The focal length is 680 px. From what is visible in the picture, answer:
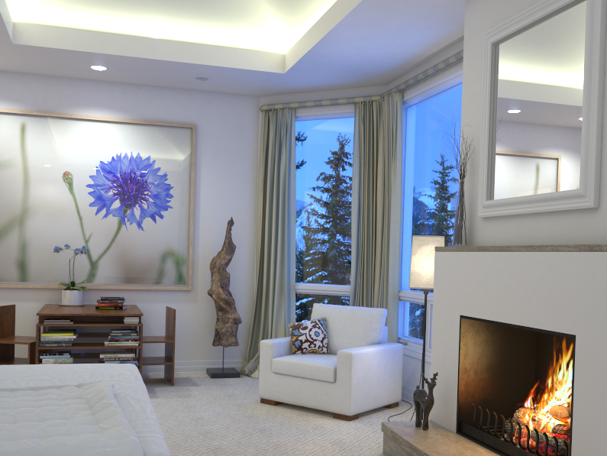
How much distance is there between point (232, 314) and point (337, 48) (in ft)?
7.84

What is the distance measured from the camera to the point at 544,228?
3.01m

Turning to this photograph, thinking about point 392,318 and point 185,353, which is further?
point 185,353

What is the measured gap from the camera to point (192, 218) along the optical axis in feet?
19.6

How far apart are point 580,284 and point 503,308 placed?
0.52 metres

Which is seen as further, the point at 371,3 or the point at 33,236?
the point at 33,236

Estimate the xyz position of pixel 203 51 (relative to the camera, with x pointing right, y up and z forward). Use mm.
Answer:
(-763, 1341, 5247)

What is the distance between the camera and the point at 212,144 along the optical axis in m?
6.09

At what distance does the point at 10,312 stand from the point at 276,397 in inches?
89.2

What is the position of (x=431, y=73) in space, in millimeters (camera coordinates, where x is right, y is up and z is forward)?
(889, 1072, 4802)

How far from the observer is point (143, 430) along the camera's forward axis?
2.03 metres

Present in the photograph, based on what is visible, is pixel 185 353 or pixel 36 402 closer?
pixel 36 402

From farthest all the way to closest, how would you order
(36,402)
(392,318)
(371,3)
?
(392,318)
(371,3)
(36,402)

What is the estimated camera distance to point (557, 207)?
9.44 ft

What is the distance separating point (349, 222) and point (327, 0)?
194 cm

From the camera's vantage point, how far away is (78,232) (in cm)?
571

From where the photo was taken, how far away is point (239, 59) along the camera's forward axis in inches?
210

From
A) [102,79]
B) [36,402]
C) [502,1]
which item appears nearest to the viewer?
[36,402]

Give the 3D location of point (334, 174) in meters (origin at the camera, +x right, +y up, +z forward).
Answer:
(0.27, 0.46, 5.94)

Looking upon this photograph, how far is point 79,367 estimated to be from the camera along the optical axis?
3076 millimetres

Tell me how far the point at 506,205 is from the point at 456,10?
4.49ft

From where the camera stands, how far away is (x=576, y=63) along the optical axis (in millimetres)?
2854

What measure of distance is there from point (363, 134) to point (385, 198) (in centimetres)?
61
